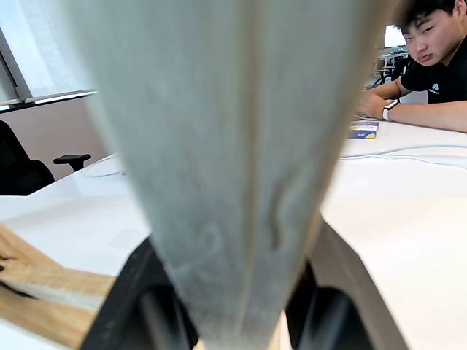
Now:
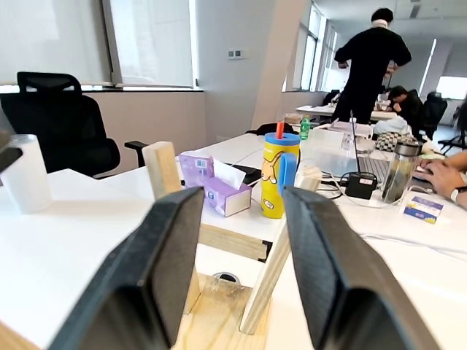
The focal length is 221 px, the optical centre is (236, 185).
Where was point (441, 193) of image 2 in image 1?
[373, 116]
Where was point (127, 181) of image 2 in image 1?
[63, 187]
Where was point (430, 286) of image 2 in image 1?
[385, 182]
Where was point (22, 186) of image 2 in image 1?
out of view
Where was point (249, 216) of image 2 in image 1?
hidden
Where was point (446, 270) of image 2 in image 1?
[395, 167]
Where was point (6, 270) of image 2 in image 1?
out of view
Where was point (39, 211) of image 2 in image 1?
out of view
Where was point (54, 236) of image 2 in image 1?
out of view
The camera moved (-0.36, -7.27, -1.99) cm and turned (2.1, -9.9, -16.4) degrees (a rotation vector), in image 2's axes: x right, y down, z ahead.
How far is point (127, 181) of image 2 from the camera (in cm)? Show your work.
Match in image 1: (63, 187)
Lens distortion: small
Corrected for the turn = (63, 187) rotated by (-2.1, 9.9, 16.4) degrees = (122, 156)
Parallax in y = 156 − 181 = -25 px
Pixels from centre = 156 − 185 = -29 px
Depth = (focal length × move down − pixels from centre × move ahead) ÷ parallax = (221 × (-7.27) − (-29) × (-1.99)) ÷ (-25) = (-1606.67 − 57.71) ÷ (-25) = -1664.38 ÷ (-25) = 66.6 cm
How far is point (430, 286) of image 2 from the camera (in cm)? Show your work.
Match in image 1: (385, 182)
Lens distortion: small
Corrected for the turn = (385, 182) rotated by (-2.1, 9.9, 16.4) degrees = (441, 245)
Parallax in y = 245 − 286 = -41 px
Pixels from centre = 245 − 185 = 60 px
Depth = (focal length × move down − pixels from centre × move ahead) ÷ parallax = (221 × (-7.27) − 60 × (-1.99)) ÷ (-41) = (-1606.67 − (-119.4)) ÷ (-41) = -1487.27 ÷ (-41) = 36.3 cm
